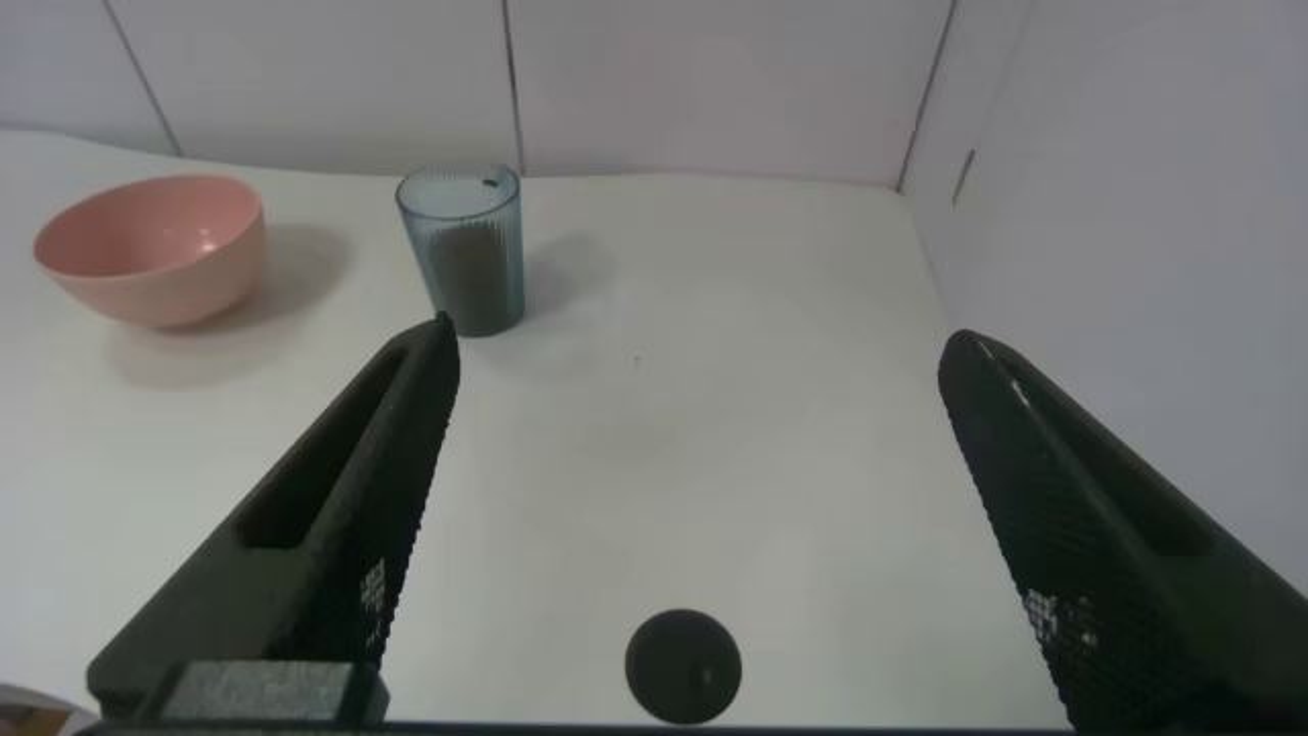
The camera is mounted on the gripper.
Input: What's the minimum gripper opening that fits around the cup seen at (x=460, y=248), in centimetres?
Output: about 7.5 cm
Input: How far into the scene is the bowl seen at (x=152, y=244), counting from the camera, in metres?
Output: about 0.538 m
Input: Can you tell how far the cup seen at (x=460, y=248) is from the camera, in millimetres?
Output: about 446 mm
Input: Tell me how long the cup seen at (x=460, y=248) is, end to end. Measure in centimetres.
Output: about 12.5 cm
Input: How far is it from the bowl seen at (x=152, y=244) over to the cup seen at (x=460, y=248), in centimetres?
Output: about 29.6 cm
